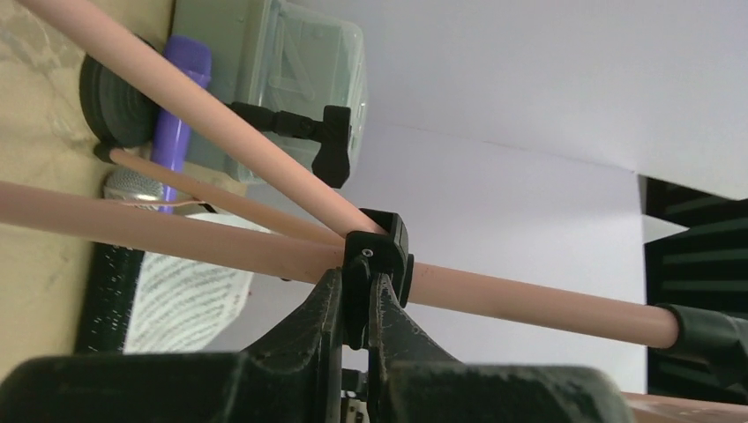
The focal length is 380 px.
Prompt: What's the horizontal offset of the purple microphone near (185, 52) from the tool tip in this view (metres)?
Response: left 0.184

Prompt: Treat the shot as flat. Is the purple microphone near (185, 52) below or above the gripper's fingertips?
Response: above

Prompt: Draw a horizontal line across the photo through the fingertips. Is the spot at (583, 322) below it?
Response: yes

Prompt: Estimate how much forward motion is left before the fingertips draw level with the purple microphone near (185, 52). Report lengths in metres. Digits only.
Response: 0.286

